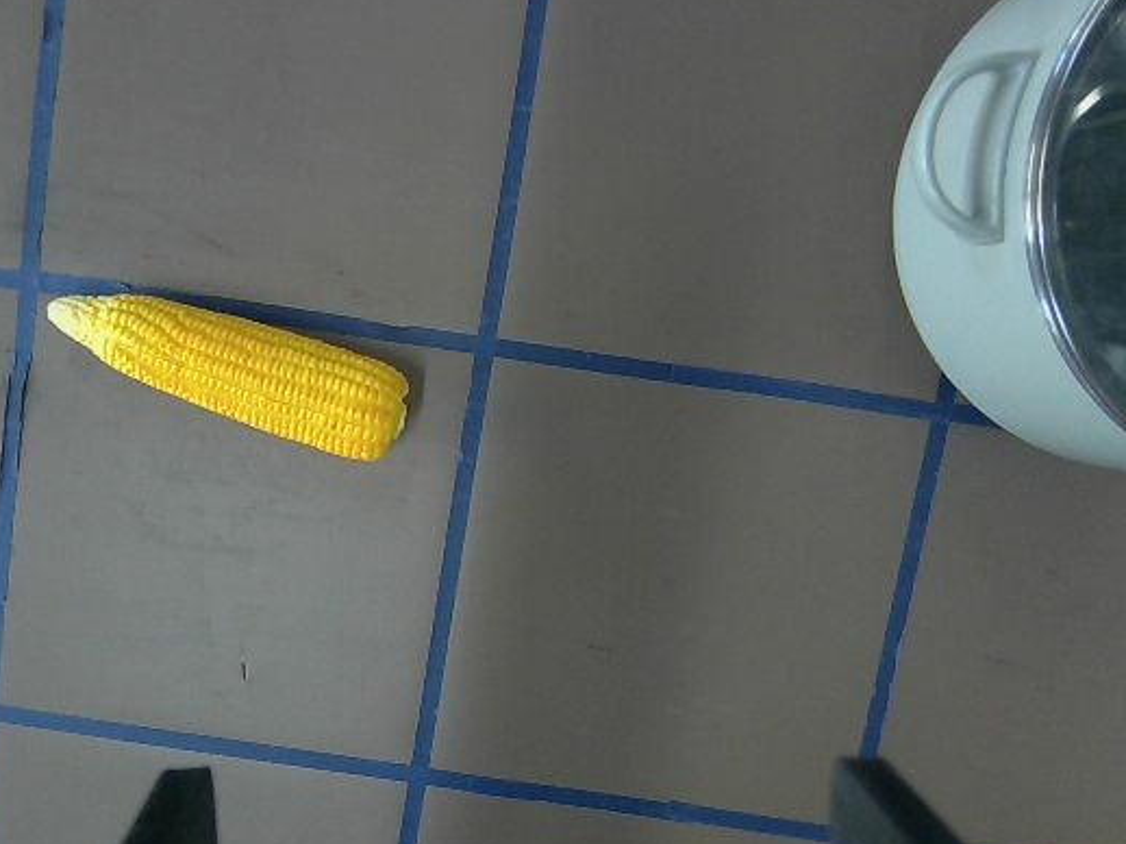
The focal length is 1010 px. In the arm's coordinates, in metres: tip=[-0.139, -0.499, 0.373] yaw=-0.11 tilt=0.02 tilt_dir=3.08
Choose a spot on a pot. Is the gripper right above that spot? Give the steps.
Pot: pixel (981, 314)
Going straight down, the gripper lands at: (476, 458)
Error right in the picture ≈ 0.214 m
Error up in the picture ≈ 0.074 m
Picture right, in the arm's axes = (cos(yaw), sin(yaw)) = (cos(-0.11), sin(-0.11)) = (0.994, -0.110)
Picture up, in the arm's axes = (-sin(yaw), cos(yaw)) = (0.110, 0.994)
Move = error right × picture right + error up × picture up = 0.214 × (0.994, -0.110) + 0.074 × (0.110, 0.994) = (0.221, 0.050) m
Target = tip + move = (-0.139, -0.499) + (0.221, 0.050) = (0.082, -0.449) m
Distance to move = √(0.221² + 0.050²) = 0.227 m
Lined up (within 0.02 m)? 0.227 ≥ 0.02, so no
